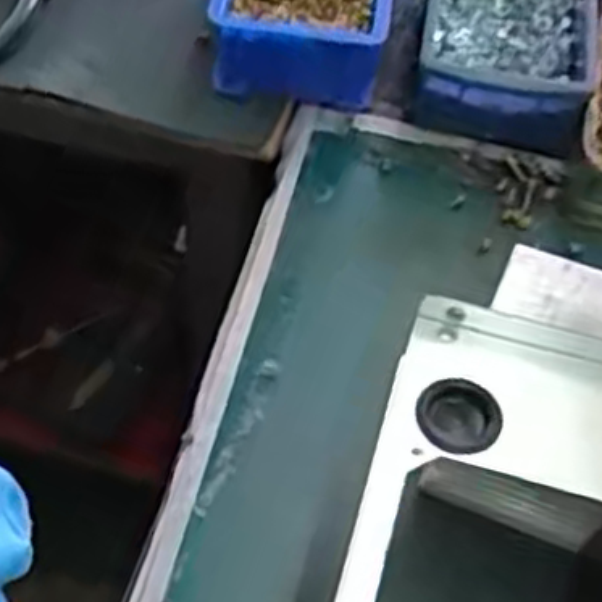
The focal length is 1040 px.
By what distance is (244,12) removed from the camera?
2.009 ft

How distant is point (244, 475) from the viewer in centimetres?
47.6

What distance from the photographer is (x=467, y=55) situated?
62.3 cm

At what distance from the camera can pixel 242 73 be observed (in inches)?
24.17

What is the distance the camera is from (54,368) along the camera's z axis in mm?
1068

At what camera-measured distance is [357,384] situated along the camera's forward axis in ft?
1.668

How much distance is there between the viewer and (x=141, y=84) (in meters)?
0.631

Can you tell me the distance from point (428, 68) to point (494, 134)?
2.45 inches

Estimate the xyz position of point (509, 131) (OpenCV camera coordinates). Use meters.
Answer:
(0.117, -0.095, 0.607)

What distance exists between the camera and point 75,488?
1.001 meters

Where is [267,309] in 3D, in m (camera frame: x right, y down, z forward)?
(-0.018, 0.005, 0.533)

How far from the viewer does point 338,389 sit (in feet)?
1.665

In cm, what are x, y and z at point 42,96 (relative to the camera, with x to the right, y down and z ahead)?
(-15.1, -11.9, 60.5)

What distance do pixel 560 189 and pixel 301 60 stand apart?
16.1cm

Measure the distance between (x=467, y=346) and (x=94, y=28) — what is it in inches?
14.73

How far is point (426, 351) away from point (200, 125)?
0.268 meters
